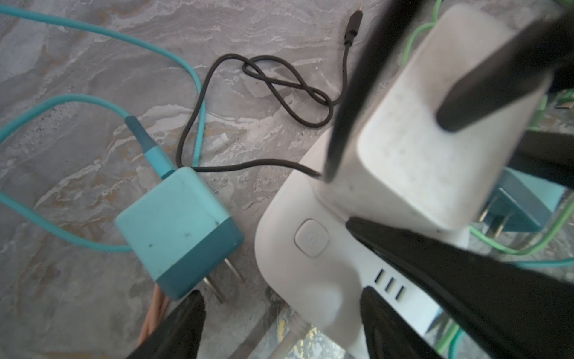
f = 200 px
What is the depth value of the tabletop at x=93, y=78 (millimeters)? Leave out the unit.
131

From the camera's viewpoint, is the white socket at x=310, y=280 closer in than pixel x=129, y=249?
Yep

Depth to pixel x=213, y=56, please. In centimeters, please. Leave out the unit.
14.1

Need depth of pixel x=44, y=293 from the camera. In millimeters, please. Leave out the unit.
111

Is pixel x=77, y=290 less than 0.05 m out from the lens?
Nope

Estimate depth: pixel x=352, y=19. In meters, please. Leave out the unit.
0.148

